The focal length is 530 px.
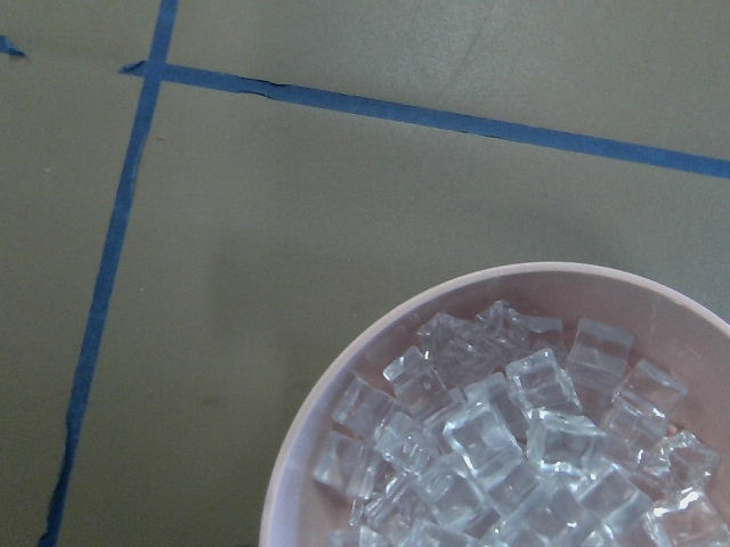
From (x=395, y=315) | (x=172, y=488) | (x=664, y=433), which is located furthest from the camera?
(x=172, y=488)

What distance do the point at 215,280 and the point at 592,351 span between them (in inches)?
7.55

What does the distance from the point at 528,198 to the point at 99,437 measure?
10.39 inches

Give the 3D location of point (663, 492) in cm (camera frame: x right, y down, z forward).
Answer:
(12.8, 9.5, 22.6)

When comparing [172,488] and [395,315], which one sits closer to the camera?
[395,315]

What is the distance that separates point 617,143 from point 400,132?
4.74 inches

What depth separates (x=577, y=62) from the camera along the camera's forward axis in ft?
0.97

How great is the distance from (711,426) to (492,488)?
10.0cm

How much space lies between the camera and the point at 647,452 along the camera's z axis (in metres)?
0.23

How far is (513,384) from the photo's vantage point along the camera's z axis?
9.03 inches

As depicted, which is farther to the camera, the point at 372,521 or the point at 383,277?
the point at 383,277

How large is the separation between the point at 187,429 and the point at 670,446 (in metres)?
0.23

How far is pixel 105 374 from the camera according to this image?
0.28 m

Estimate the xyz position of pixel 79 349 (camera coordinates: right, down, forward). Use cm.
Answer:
(-15.4, 4.2, 28.3)

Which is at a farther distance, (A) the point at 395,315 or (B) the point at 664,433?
(B) the point at 664,433

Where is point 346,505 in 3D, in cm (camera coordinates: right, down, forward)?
(-0.9, 10.5, 23.7)

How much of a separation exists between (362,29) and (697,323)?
22.4cm

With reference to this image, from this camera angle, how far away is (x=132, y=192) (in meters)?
0.29

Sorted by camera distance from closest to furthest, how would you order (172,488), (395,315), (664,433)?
1. (395,315)
2. (664,433)
3. (172,488)

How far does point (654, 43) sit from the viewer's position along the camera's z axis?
0.973 ft

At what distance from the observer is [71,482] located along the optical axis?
10.93 inches

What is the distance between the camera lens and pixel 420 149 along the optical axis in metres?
0.29

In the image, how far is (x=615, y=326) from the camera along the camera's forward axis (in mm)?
232
